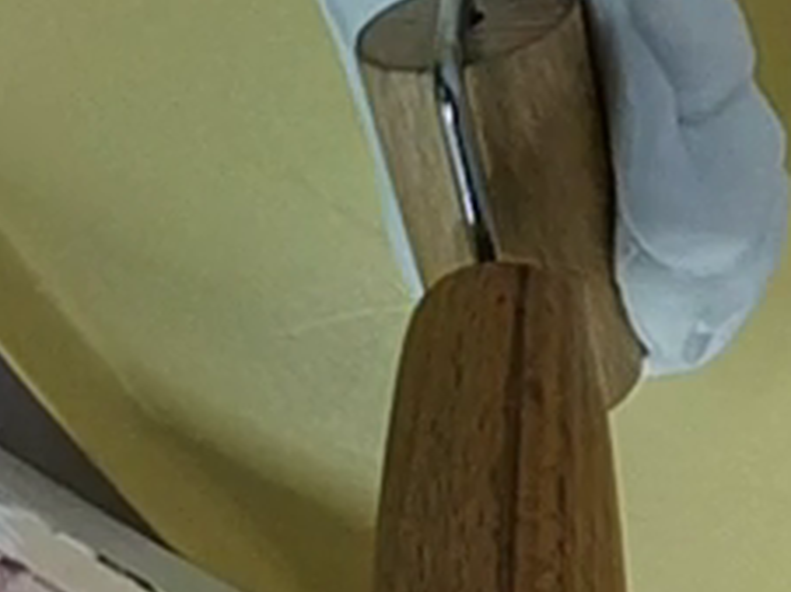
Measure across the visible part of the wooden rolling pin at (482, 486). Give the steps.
Physical size ≈ 2.1 cm
Endpoints: (383, 486), (614, 486)
Apparent size = 614 - 383 = 231 px
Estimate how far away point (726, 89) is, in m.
0.142
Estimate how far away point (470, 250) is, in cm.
13.7
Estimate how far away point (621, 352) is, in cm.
14.7
